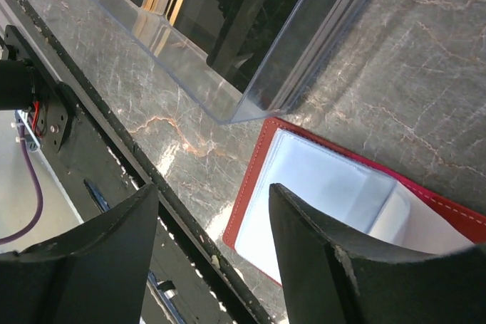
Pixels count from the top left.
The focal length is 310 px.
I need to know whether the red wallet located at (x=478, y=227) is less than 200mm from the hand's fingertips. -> yes
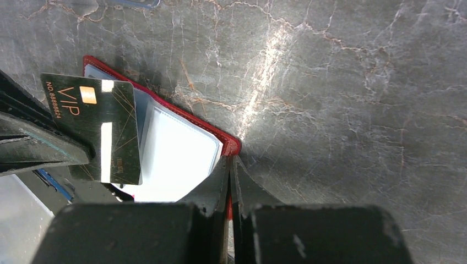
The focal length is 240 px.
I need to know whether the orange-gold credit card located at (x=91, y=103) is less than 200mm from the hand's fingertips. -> yes
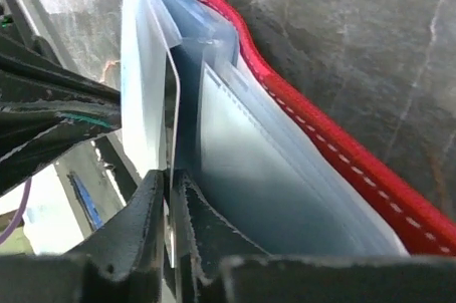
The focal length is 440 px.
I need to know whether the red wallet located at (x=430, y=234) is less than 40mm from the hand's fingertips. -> no
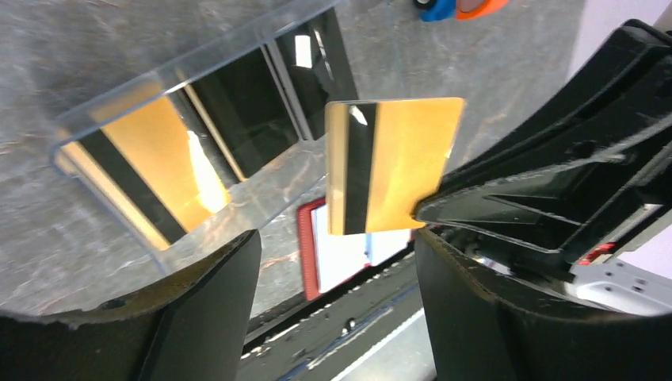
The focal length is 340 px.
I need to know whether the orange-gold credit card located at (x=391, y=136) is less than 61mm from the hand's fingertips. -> yes
